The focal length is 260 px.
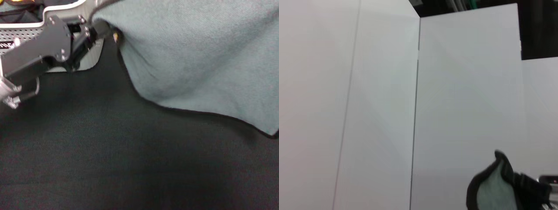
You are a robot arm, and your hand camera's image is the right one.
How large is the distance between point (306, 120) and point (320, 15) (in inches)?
9.10

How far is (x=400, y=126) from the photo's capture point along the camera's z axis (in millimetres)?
879

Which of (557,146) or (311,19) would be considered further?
(557,146)

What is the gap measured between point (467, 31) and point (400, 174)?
600mm

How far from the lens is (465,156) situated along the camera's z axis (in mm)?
897

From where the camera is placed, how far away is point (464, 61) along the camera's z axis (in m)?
1.005

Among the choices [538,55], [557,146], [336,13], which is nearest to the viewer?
[336,13]

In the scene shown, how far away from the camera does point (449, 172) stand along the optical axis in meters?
0.892

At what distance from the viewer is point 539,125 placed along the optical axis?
140.4cm

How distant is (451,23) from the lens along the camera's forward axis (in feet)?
3.498

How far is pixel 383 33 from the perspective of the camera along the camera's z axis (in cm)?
82.8

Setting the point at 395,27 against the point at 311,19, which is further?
the point at 395,27

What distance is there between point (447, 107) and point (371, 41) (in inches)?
14.49

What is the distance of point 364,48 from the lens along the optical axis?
0.727 meters

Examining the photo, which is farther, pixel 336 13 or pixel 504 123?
pixel 504 123

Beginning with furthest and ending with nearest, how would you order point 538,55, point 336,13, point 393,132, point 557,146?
point 538,55, point 557,146, point 393,132, point 336,13

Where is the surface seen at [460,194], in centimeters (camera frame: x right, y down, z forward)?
(14.4, 28.4, 86.4)

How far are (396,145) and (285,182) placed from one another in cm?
40.5

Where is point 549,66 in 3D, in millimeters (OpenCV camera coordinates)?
(745, -219, 1489)

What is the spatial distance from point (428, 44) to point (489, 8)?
0.923 feet

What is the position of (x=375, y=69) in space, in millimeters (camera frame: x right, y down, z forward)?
(-116, -107, 770)

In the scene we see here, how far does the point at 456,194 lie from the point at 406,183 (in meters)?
0.167

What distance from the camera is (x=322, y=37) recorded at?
1.920 feet
